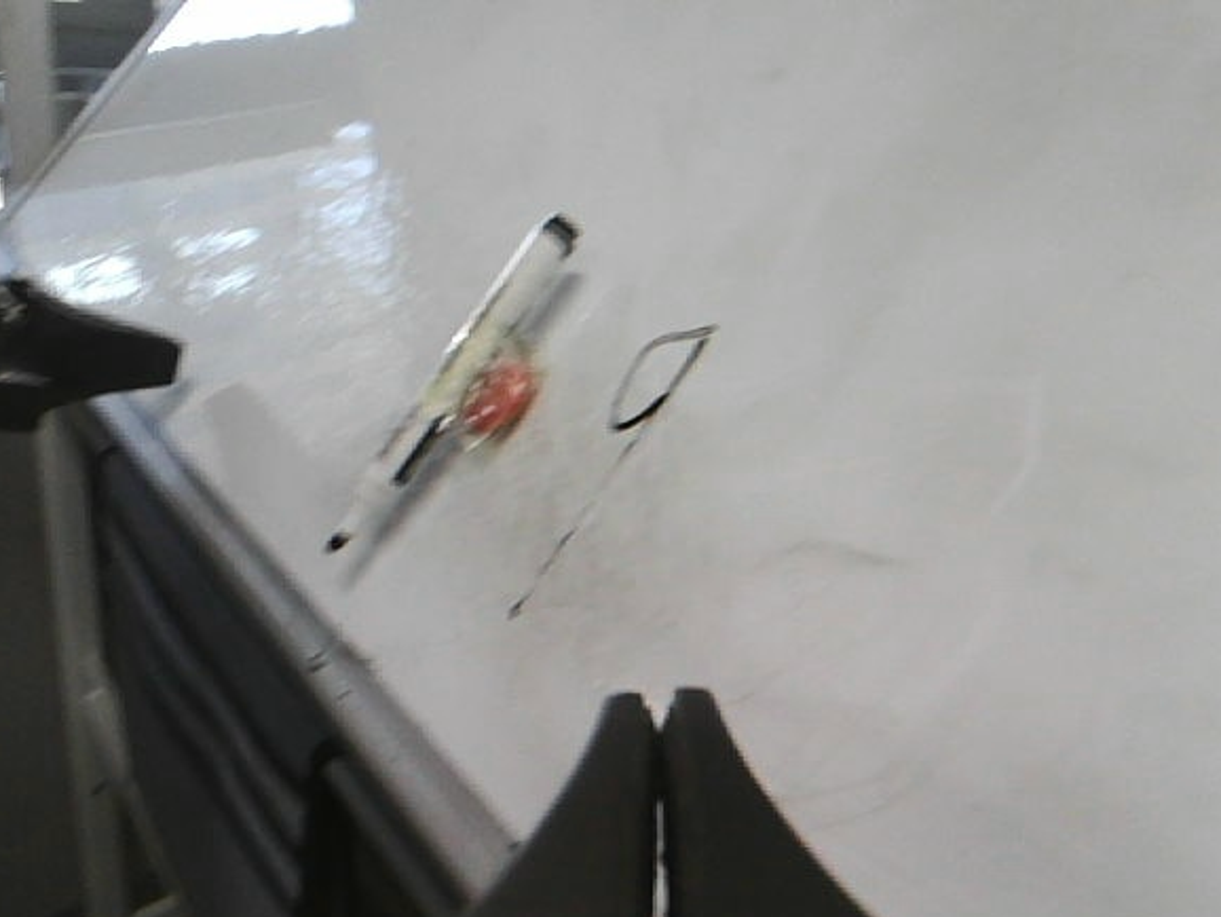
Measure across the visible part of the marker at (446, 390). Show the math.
Real span: about 14.7 cm
Opposite edges: (336, 550), (565, 219)
Apparent span = sqrt((565 - 336)^2 + (550 - 219)^2) = 402 px
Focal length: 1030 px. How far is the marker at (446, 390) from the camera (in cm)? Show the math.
Distance = focal length * real span / apparent span = 1030 * 14.7 / 402 = 37.7 cm
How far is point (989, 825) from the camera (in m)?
0.219
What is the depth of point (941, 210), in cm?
30.3
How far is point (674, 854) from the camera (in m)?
0.081
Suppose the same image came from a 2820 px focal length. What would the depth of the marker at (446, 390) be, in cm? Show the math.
Distance = focal length * real span / apparent span = 2820 * 14.7 / 402 = 103.1 cm
